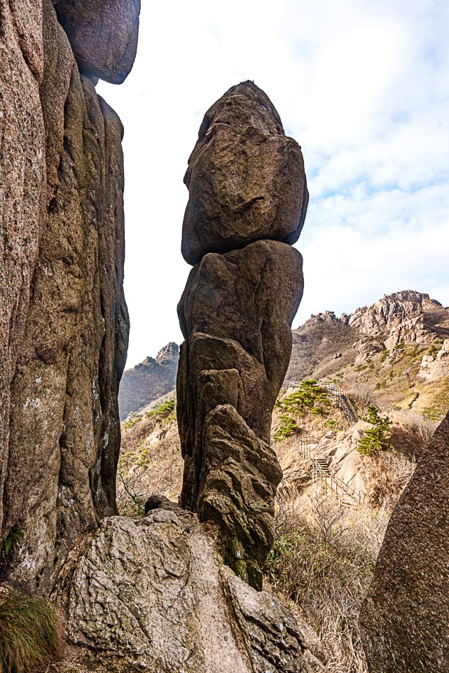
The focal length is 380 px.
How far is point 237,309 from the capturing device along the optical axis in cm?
648

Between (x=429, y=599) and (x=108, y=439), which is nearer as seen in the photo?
(x=429, y=599)

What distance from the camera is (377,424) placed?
12.1m

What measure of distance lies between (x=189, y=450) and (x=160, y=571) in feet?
10.2

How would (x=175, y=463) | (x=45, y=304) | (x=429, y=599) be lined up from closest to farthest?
(x=429, y=599) < (x=45, y=304) < (x=175, y=463)

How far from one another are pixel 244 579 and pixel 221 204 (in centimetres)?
550

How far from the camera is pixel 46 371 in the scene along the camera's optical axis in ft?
11.4

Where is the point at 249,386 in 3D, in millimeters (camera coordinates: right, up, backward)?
(389, -796, -6025)

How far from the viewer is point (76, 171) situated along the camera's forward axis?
13.7ft

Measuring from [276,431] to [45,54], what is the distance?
14.2 metres

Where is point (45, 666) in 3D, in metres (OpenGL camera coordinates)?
(-1.19, -2.19, -2.53)

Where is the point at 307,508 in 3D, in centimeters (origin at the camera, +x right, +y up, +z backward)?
(183, -378, -837)

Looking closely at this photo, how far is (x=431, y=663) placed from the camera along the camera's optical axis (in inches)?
86.0

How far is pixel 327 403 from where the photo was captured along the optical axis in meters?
16.8

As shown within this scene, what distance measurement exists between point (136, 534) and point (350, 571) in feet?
13.8

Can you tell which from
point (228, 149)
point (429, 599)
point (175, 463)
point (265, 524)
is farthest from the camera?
point (175, 463)

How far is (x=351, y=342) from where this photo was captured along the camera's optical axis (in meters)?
48.5

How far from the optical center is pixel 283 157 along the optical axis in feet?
21.3

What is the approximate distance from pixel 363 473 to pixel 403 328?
37.2 meters

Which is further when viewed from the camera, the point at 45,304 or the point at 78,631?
the point at 45,304

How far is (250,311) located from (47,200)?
358cm

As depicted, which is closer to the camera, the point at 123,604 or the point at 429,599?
the point at 429,599

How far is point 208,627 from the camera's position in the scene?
3.32 metres
